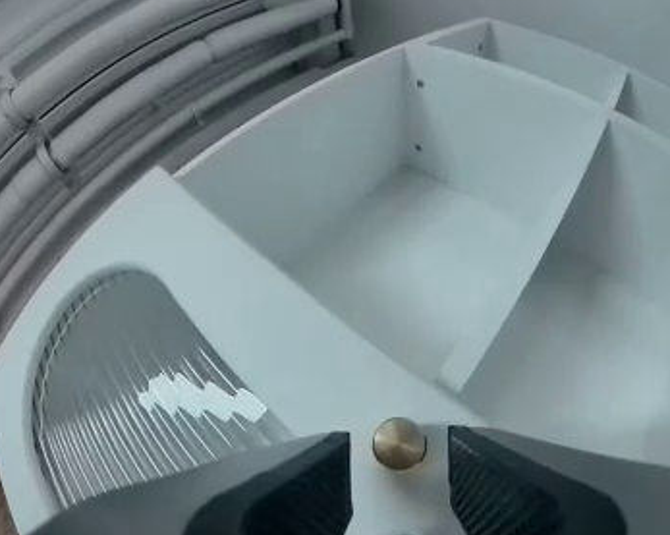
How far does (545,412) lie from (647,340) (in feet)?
0.735

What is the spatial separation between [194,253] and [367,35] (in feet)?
4.276

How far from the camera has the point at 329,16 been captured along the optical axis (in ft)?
2.904

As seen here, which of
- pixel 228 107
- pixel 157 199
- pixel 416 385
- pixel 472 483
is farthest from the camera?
pixel 228 107

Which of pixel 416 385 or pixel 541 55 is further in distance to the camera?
pixel 541 55

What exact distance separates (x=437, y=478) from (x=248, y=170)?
33.8 centimetres

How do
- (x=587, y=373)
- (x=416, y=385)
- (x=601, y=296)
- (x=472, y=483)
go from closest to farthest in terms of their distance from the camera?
1. (x=472, y=483)
2. (x=416, y=385)
3. (x=587, y=373)
4. (x=601, y=296)

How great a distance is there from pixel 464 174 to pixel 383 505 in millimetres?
509

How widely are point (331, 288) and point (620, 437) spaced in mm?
473

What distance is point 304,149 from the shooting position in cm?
37.4

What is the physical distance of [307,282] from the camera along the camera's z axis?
0.458m

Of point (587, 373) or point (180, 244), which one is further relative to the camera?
point (587, 373)

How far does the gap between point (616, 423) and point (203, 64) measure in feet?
3.771

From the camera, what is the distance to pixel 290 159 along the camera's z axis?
368 mm

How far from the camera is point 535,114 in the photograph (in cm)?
30.9

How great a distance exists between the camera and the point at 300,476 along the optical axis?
7.3cm

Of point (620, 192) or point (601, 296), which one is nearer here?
point (620, 192)

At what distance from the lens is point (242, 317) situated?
168mm

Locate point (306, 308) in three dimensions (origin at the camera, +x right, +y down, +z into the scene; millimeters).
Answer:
(-16, 23, 163)

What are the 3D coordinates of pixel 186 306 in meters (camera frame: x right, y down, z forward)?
(-0.096, 0.024, 0.182)

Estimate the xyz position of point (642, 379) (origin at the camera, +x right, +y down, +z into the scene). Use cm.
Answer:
(43.5, 16.4, 25.9)

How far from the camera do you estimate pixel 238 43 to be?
2.354ft

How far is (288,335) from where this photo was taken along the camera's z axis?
157mm
